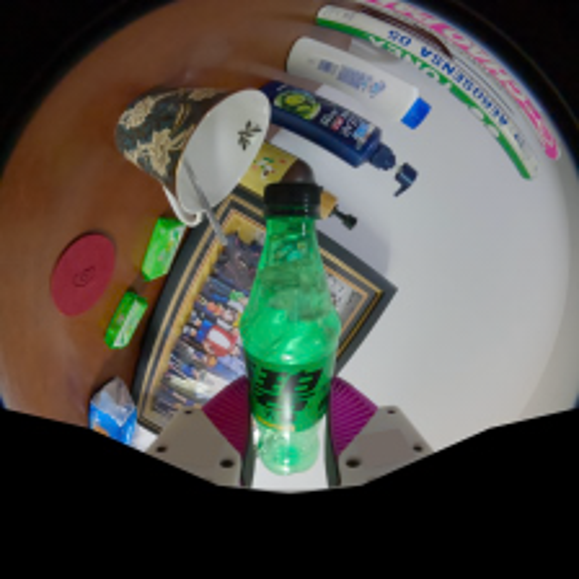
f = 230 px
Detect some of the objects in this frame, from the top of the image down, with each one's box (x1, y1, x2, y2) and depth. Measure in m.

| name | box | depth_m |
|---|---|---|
| dark blue pump bottle | [261, 80, 395, 171] | 0.221 |
| floral ceramic mug | [116, 88, 271, 227] | 0.142 |
| framed photo | [132, 186, 395, 432] | 0.380 |
| green candy packet | [142, 217, 186, 282] | 0.241 |
| green candy packet | [106, 292, 147, 349] | 0.237 |

